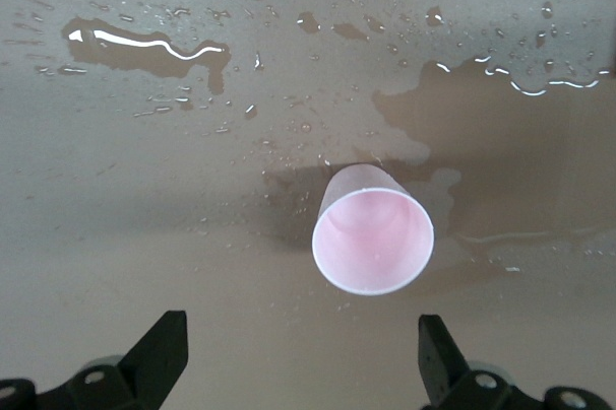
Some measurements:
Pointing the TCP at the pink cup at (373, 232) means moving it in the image up.
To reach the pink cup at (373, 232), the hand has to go right.
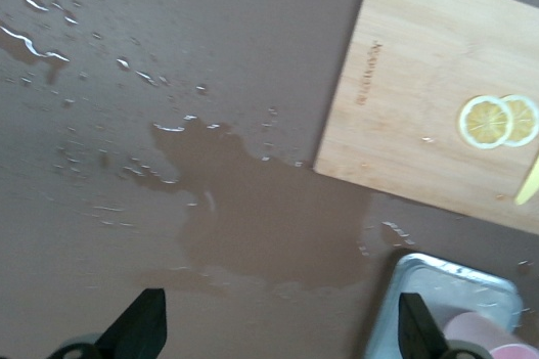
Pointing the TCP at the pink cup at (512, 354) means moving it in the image down.
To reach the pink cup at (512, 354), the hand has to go right.
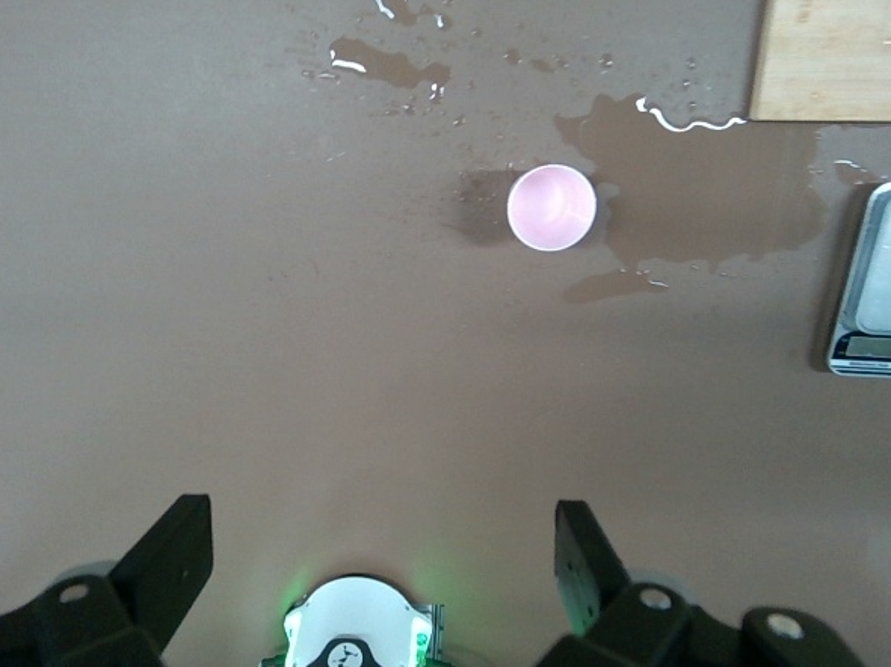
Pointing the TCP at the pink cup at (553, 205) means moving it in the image up.
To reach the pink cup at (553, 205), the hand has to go right.
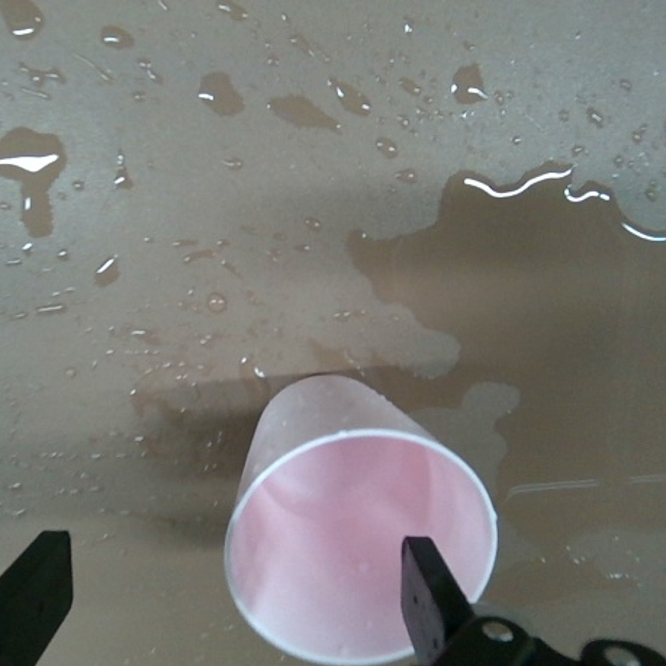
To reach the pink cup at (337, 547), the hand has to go right.
